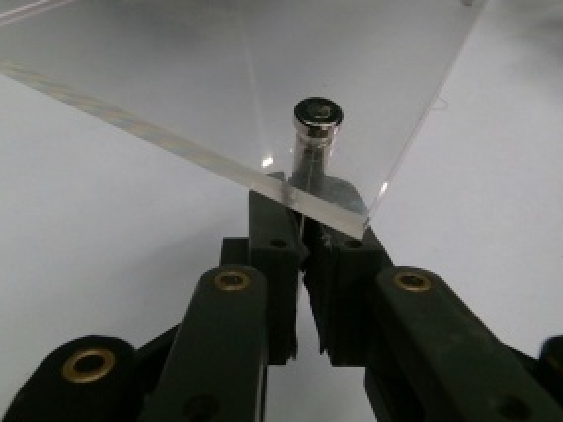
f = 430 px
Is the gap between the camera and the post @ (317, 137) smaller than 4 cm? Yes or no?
No.
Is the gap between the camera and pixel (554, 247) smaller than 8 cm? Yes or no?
No.
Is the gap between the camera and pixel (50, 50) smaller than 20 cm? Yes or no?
Yes.
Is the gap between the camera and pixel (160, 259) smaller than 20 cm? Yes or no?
Yes.
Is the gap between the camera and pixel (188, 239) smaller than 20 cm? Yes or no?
Yes.
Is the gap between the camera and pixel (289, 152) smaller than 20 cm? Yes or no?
Yes.
